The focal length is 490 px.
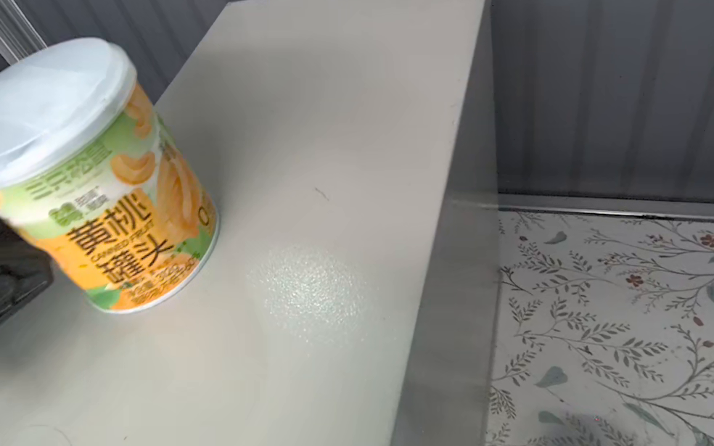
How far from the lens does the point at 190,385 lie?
0.19m

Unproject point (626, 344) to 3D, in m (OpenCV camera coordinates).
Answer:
(0.272, 0.116, 0.509)

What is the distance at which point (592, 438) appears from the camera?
0.46 m

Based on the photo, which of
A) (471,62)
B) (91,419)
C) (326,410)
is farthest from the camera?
(471,62)

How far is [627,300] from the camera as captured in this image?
537 millimetres

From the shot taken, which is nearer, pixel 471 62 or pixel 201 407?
pixel 201 407

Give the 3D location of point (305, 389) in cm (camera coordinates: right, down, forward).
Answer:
(-1.9, 5.7, 17.6)

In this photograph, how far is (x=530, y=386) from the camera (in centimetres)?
50.5

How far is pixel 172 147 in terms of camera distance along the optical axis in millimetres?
210

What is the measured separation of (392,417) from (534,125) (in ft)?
1.66

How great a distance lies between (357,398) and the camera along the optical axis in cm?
16.9

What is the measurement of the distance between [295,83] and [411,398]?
0.19 meters

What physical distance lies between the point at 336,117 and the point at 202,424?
0.529ft

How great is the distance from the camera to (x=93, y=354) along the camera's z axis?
21.0cm

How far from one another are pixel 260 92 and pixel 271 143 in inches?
2.02

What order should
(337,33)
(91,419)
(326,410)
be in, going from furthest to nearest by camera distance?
(337,33)
(91,419)
(326,410)

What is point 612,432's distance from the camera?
46.2 cm

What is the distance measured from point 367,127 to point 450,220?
6.3 centimetres

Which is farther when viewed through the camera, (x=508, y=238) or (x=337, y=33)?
(x=508, y=238)

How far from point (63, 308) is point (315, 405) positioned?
144mm

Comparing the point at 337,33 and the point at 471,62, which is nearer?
the point at 471,62

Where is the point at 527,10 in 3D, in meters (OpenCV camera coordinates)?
(0.169, -0.198, 0.496)

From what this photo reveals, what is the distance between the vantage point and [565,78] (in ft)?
1.77
